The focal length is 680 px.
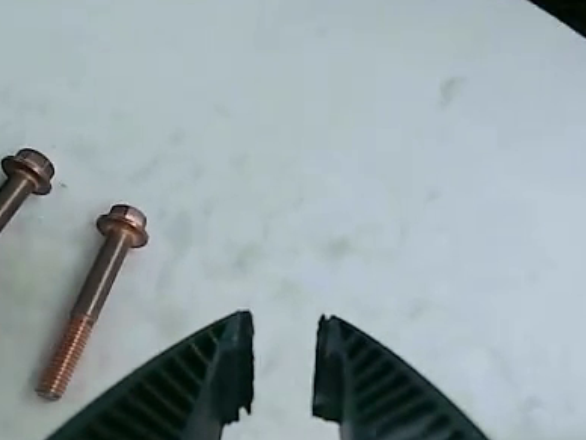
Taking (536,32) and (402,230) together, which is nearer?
(402,230)

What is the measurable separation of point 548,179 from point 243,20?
7.17 inches

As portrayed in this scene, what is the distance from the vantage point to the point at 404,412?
10.2 centimetres

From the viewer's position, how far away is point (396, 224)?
0.315m

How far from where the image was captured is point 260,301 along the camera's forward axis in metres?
0.271

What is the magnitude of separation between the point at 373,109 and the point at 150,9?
0.120 m

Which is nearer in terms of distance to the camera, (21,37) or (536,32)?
(21,37)

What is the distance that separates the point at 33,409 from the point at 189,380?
0.445 feet

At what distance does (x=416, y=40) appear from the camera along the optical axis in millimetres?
387

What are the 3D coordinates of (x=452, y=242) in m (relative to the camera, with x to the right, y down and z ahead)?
(0.075, 0.011, 0.321)

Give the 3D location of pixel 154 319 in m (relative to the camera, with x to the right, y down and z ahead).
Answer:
(-0.051, 0.037, 0.253)

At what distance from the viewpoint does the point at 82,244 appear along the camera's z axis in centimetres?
25.8

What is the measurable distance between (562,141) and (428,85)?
8.5 centimetres

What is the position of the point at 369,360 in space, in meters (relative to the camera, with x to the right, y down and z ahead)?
(0.013, 0.024, 0.117)

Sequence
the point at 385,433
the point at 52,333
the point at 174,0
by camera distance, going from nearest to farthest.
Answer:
the point at 385,433 < the point at 52,333 < the point at 174,0

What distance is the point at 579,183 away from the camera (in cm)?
37.3

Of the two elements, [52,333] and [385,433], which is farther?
[52,333]

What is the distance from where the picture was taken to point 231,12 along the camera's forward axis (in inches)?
13.67

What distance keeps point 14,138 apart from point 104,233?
5.7cm

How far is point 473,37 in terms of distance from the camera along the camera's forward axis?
0.408m

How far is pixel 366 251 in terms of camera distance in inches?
11.86

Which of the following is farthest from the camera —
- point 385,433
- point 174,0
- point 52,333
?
point 174,0

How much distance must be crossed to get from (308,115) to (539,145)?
13.8cm
